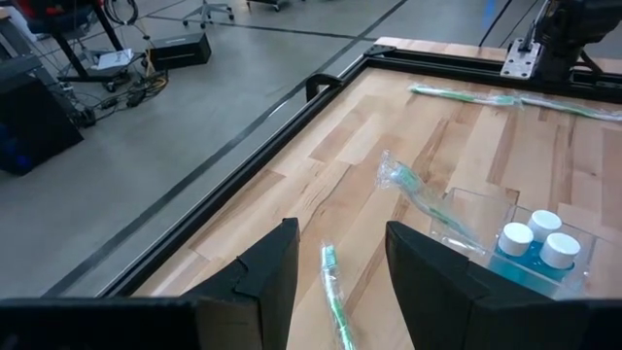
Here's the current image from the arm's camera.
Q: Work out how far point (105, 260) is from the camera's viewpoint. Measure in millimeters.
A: 1478 millimeters, roughly.
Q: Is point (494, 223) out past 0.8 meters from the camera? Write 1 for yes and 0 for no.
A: 0
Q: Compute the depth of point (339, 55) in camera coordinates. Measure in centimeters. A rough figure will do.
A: Around 284 centimeters.
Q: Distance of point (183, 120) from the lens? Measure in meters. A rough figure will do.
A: Maybe 2.36 meters.
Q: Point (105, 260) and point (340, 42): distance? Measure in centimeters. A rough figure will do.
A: That's roughly 265 centimeters.
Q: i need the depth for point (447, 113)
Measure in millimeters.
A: I'd say 566 millimeters.
